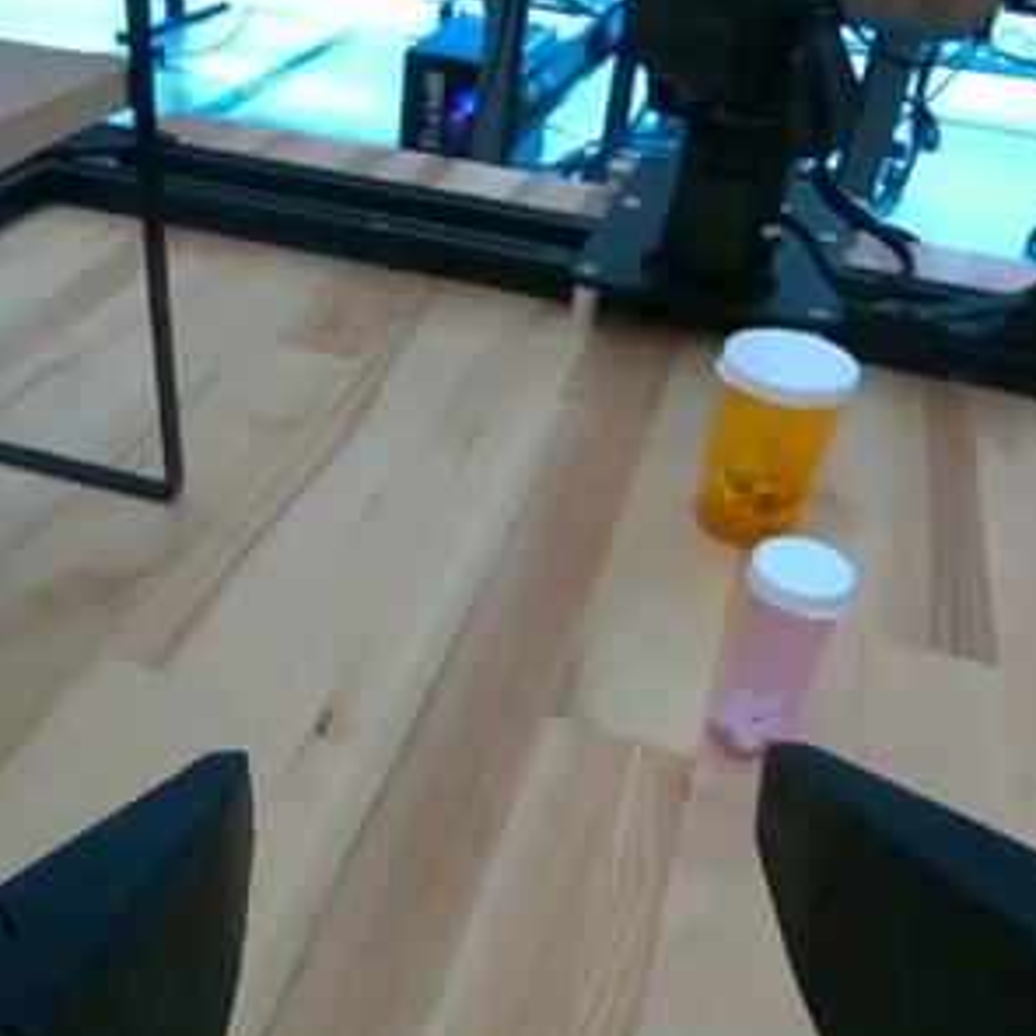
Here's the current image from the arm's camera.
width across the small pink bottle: 23 mm
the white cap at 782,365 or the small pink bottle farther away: the white cap
